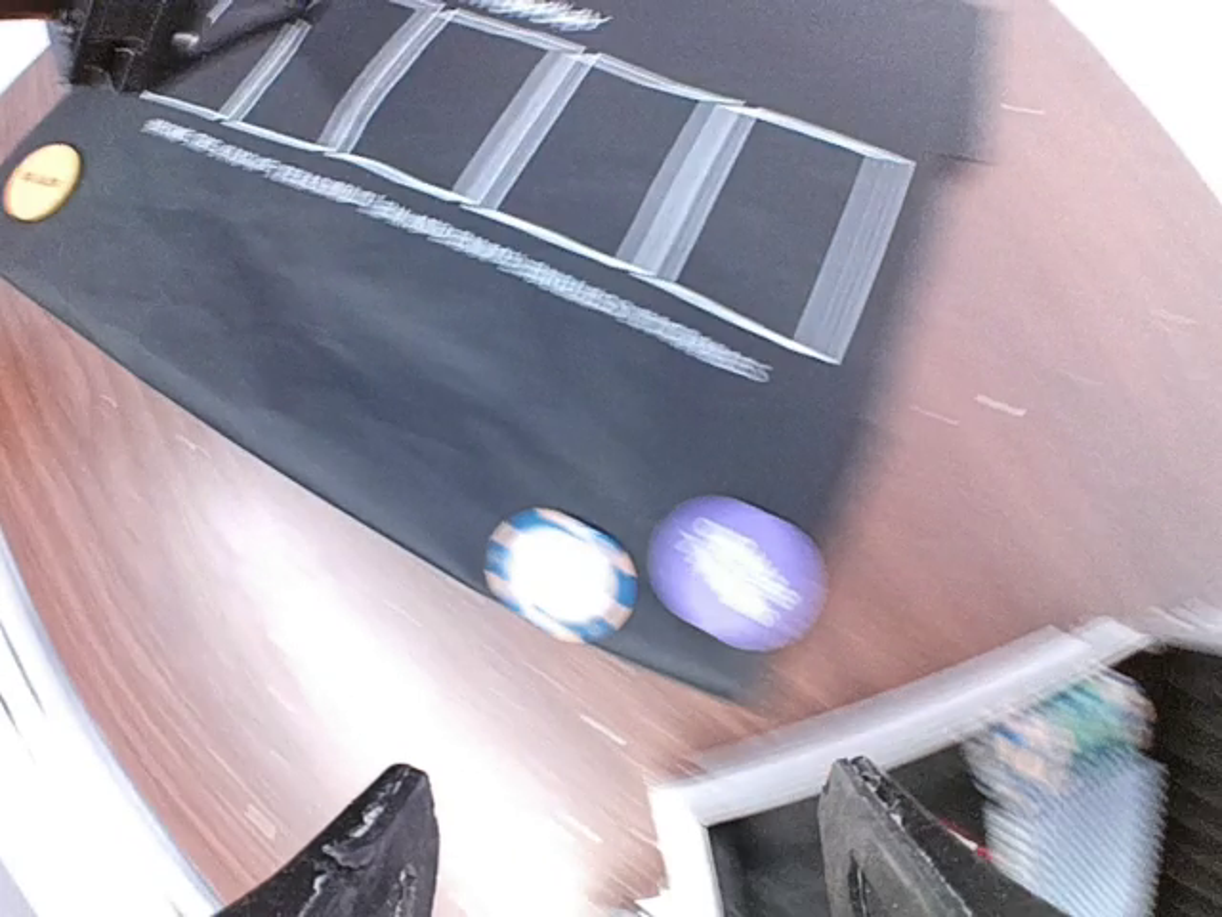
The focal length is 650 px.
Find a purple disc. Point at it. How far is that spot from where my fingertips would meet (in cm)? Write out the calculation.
Where the fingertips would meet: pixel (630, 802), depth ≈ 9.2 cm
Purple disc: pixel (737, 570), depth ≈ 22.1 cm
Forward = object depth - fingertip depth = 22.1 - 9.2 = 12.9 cm
Right of the fingertips ≈ 3.9 cm
Down from the fingertips ≈ -1.4 cm
Straight-line distance = √(forward² + right² + down²) = √(12.9² + 3.9² + (-1.4)²) = 13.5 cm
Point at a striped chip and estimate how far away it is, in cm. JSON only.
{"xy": [560, 574], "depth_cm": 22.8}
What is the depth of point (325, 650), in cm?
22.8
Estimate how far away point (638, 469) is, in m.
0.24
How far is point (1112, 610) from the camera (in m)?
0.24
